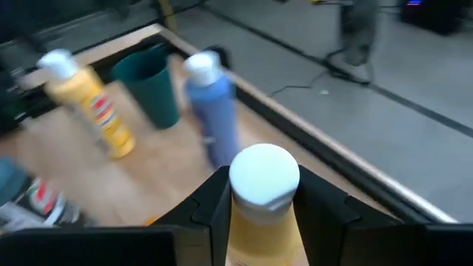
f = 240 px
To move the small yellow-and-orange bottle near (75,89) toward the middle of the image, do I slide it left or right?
right

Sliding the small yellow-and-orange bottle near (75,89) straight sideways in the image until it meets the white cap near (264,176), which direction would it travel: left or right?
right

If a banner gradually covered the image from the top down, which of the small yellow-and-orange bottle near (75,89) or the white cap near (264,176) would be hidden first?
the small yellow-and-orange bottle

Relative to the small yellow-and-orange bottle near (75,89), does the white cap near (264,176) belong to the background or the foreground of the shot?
the foreground

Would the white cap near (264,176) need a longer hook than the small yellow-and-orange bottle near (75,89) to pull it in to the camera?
no

